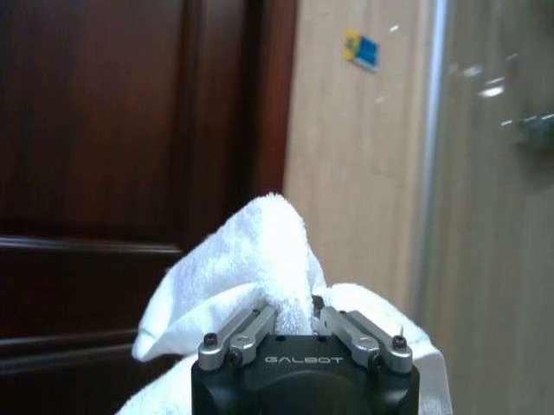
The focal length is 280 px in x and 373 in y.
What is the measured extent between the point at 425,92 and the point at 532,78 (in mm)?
826

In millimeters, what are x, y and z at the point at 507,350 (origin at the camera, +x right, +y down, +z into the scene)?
(1036, 486, 1267)

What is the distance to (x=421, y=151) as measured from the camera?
884 mm

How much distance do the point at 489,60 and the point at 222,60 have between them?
1.058 m

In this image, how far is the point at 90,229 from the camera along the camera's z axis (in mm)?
573

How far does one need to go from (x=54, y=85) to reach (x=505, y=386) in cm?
181.8

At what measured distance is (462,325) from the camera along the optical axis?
3.520 ft

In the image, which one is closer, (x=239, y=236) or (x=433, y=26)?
(x=239, y=236)

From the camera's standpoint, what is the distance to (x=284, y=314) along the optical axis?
7.09 inches

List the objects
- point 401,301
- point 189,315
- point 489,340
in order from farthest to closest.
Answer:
point 489,340 > point 401,301 > point 189,315

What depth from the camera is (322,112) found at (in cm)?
71.6

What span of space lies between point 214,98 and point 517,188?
1.367 m

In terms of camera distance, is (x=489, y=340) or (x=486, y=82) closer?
(x=486, y=82)

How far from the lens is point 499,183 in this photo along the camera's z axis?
117.8 centimetres

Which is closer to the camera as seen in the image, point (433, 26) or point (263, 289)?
point (263, 289)

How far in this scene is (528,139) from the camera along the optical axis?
1.219m

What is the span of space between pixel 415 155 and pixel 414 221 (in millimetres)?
158

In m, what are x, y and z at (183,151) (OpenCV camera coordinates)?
(-0.227, -0.100, 0.648)

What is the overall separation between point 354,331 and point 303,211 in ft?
1.804

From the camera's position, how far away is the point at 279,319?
0.179m

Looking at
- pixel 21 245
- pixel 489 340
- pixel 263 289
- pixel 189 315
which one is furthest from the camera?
pixel 489 340

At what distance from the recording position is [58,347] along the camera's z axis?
0.554 m

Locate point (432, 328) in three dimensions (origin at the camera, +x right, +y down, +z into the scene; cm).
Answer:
(51.3, 30.5, 94.2)
